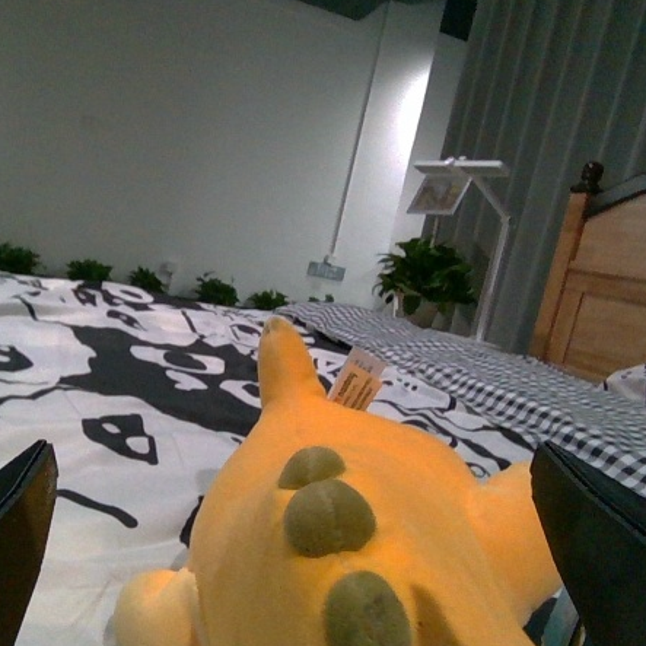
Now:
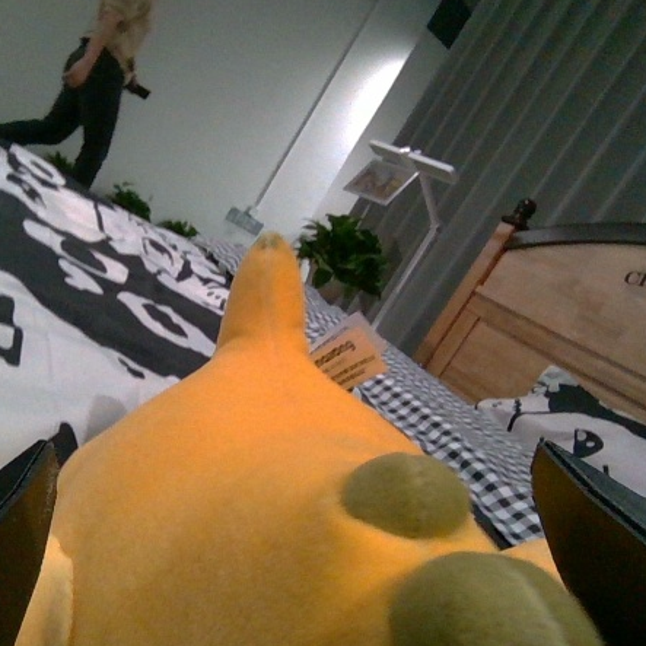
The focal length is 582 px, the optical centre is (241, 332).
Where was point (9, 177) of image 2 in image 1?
[108, 313]
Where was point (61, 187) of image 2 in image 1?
[152, 304]
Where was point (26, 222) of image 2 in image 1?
[132, 348]
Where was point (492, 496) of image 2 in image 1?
[615, 467]
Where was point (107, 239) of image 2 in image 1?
[200, 338]
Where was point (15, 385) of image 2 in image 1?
[159, 478]
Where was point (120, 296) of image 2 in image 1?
[222, 385]
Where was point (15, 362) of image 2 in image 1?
[154, 461]
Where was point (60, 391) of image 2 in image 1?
[192, 474]
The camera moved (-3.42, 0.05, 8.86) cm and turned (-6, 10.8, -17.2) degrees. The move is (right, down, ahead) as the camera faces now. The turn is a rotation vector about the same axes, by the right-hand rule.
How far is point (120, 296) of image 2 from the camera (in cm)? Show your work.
In image 1: (222, 385)
Lens distortion: small
Corrected for the turn = (222, 385) rotated by (6, -10.8, 17.2) degrees = (106, 300)
Parallax in x = 106 - 120 = -14 px
Pixels from centre = 106 - 241 = -135 px
Depth = (focal length · move right - pixels from centre · move ahead) / parallax = (582 · (-3.42) - (-135) · 8.86) / (-14) = (-1990.44 - (-1196.1)) / (-14) = -794.34 / (-14) = 56.7 cm
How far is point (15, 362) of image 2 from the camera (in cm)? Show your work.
In image 1: (154, 461)
Lens distortion: small
Corrected for the turn = (154, 461) rotated by (6, -10.8, 17.2) degrees = (14, 355)
Parallax in y = 355 - 362 = -7 px, too small to triangulate
Depth by eye ≈ 31.9 cm
